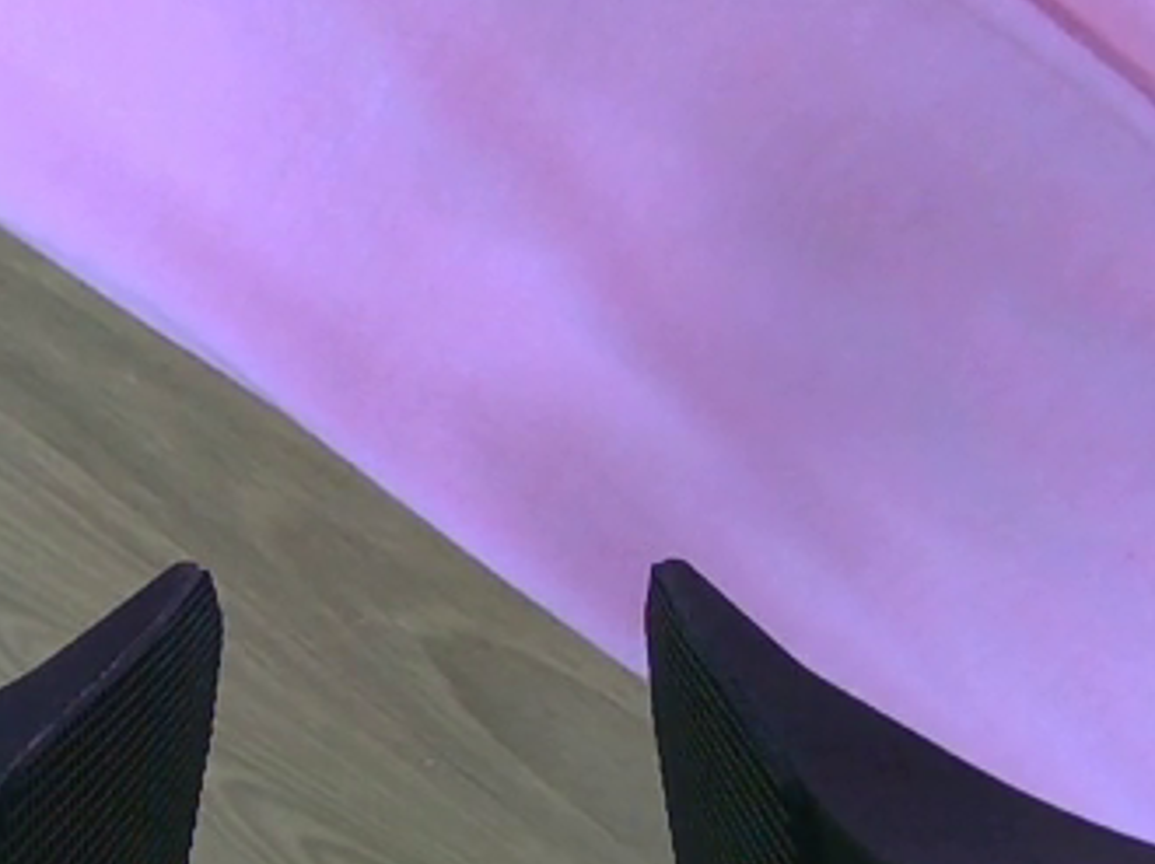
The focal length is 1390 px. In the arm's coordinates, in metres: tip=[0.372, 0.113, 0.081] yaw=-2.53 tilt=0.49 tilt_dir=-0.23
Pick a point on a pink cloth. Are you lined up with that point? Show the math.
Pink cloth: at (775, 75)
Spot straight below the gripper: (576, 362)
Gap right in the picture: about 0.024 m
Gap up in the picture: about 0.043 m
Picture right, in the arm's axes = (cos(yaw), sin(yaw)) = (cos(-2.53), sin(-2.53)) = (-0.819, -0.574)
Picture up, in the arm's axes = (-sin(yaw), cos(yaw)) = (0.574, -0.819)
Move = gap right * picture right + gap up * picture up = 0.024 * (-0.819, -0.574) + 0.043 * (0.574, -0.819) = (0.005, -0.049) m
Target = tip + move = (0.372, 0.113) + (0.005, -0.049) = (0.377, 0.064) m
Distance to move = sqrt(0.005^2 + (-0.049)^2) = 0.049 m
Lined up (within 0.02 m)? 0.049 >= 0.02, so no
